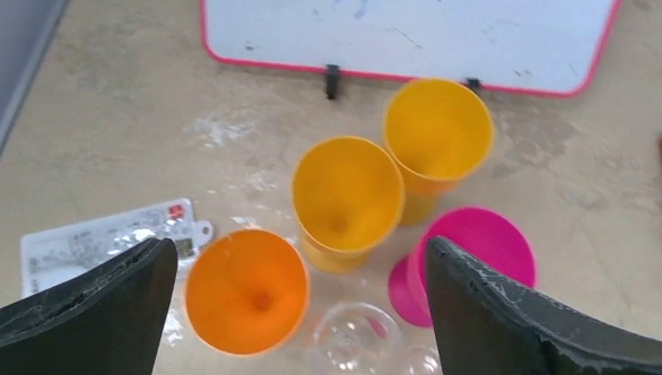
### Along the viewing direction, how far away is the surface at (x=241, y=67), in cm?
55.6 cm

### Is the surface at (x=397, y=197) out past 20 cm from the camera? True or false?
true

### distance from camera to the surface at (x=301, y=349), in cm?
46.9 cm

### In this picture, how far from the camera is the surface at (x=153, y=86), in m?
0.545 m

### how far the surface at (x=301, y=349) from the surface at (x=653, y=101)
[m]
0.488 m

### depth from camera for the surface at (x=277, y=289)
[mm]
415 mm

